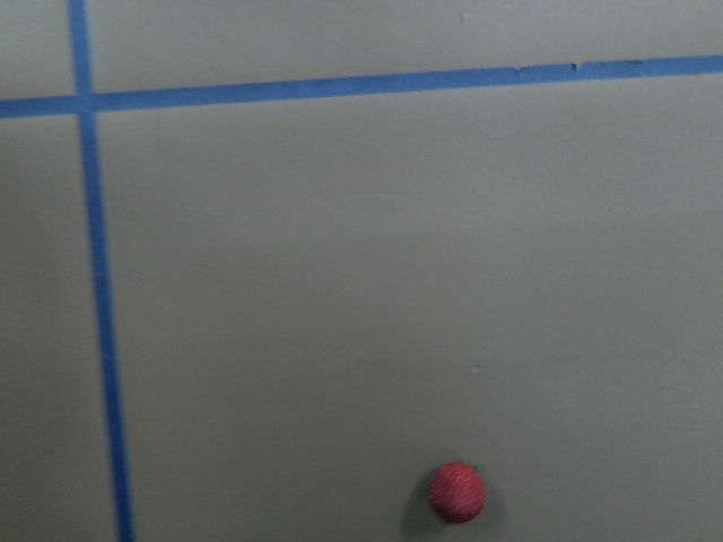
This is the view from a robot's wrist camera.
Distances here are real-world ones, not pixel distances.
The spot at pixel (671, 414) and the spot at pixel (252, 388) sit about 23.7 cm from each other.
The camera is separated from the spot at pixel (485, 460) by 29.8 cm.
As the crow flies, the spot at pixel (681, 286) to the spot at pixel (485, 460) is 14.6 cm.
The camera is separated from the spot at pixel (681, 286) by 29.0 cm.
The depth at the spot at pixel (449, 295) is 29.1 cm.
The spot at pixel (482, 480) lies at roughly 29.9 cm from the camera.
